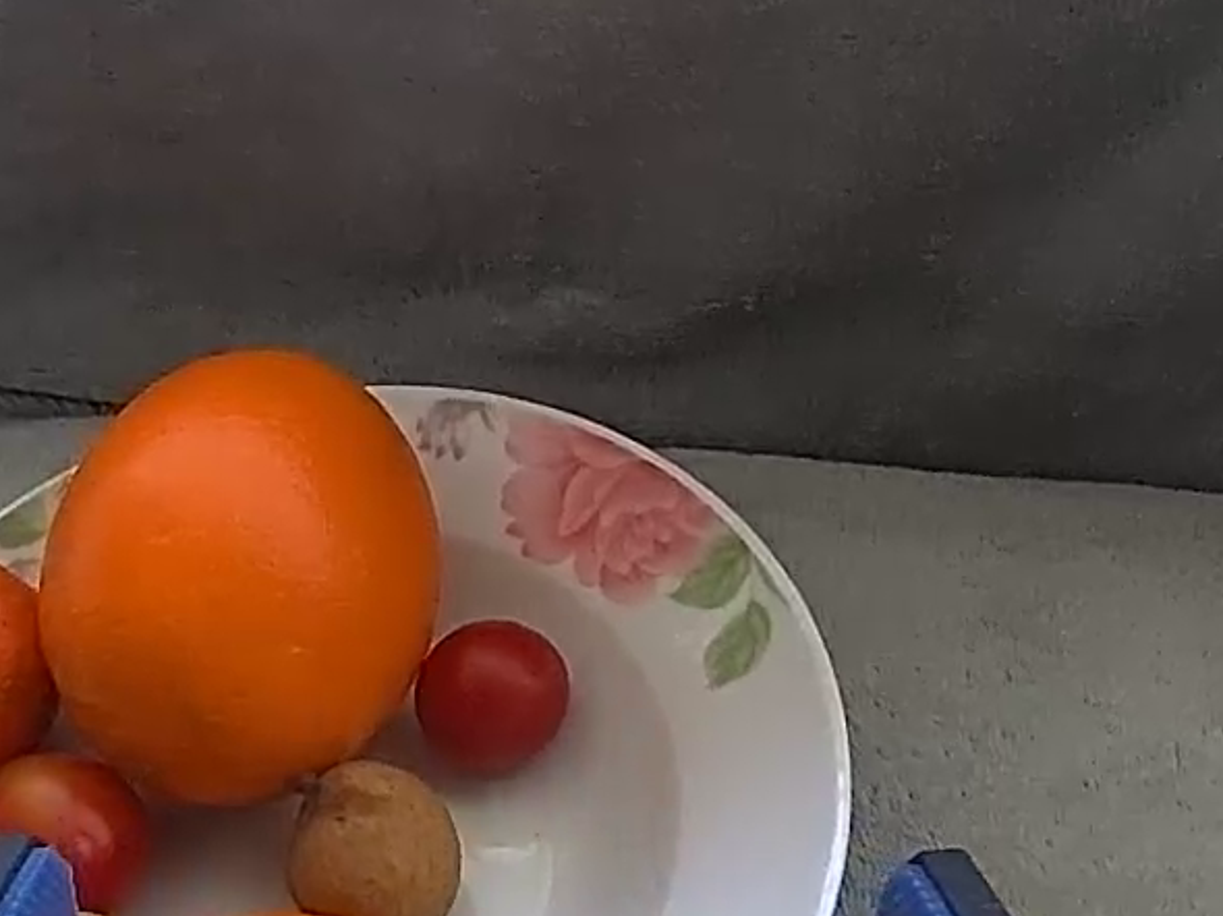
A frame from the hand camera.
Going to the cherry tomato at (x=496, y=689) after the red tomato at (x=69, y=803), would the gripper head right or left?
right
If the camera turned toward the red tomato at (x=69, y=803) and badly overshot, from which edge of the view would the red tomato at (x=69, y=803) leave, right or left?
right
